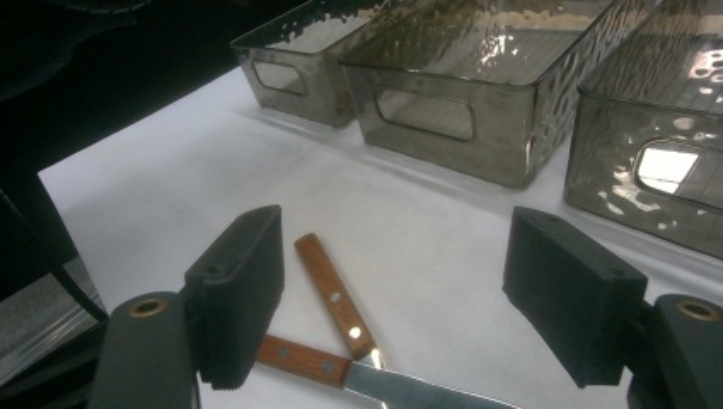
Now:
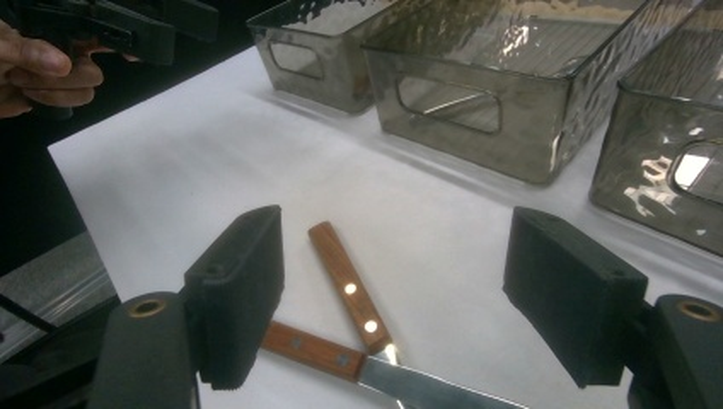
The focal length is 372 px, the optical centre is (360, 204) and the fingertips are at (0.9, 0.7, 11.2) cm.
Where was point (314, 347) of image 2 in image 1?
[300, 355]
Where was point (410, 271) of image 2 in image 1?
[393, 278]
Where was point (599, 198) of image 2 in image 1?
[572, 198]
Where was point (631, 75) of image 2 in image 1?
[590, 79]
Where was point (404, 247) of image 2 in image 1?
[388, 255]
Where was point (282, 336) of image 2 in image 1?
[268, 346]
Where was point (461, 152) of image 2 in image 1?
[440, 160]
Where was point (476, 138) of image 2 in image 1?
[454, 146]
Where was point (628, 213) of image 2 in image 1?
[600, 211]
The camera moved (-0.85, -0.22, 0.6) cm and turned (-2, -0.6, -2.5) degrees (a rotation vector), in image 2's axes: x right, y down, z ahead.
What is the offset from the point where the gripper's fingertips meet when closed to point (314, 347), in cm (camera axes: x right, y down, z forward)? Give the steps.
Match in image 1: (300, 355)
Lens distortion: small
With the camera's turn undone = (300, 355) rotated by (2, 0.6, 2.5) degrees = (299, 337)
Parallax in x = 299 - 314 = -15 px
Pixels from centre = 299 - 360 = -61 px
Depth = (focal length * move right - pixels from centre * move ahead) / parallax = (372 * (-0.85) - (-61) * 0.6) / (-15) = (-316.2 - (-36.6)) / (-15) = -279.6 / (-15) = 18.6 cm
Right of the camera = (x - centre x) * depth / focal length = (314 - 360) * 18.6 / 372 = -2.3 cm
Down from the camera = (y - centre y) * depth / focal length = (347 - 204) * 18.6 / 372 = 7.2 cm
Offset = (right, down, depth) - fingertips = (-2.3, 7.2, 18.6) - (0.9, 0.7, 11.2) = (-3.2, 6.5, 7.4) cm
Between the fingers? no
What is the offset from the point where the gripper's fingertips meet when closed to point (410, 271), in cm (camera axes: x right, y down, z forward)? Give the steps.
Match in image 1: (393, 278)
Lens distortion: small
With the camera's turn undone = (393, 278) rotated by (2, 0.6, 2.5) degrees = (394, 266)
Parallax in x = 394 - 410 = -16 px
Pixels from centre = 394 - 360 = 34 px
Depth = (focal length * move right - pixels from centre * move ahead) / parallax = (372 * (-0.85) - 34 * 0.6) / (-16) = (-316.2 - 20.4) / (-16) = -336.6 / (-16) = 21.0 cm
Right of the camera = (x - centre x) * depth / focal length = (410 - 360) * 21.0 / 372 = 2.8 cm
Down from the camera = (y - centre y) * depth / focal length = (271 - 204) * 21.0 / 372 = 3.8 cm
Offset = (right, down, depth) - fingertips = (2.8, 3.8, 21.0) - (0.9, 0.7, 11.2) = (1.9, 3.1, 9.8) cm
Between the fingers? no
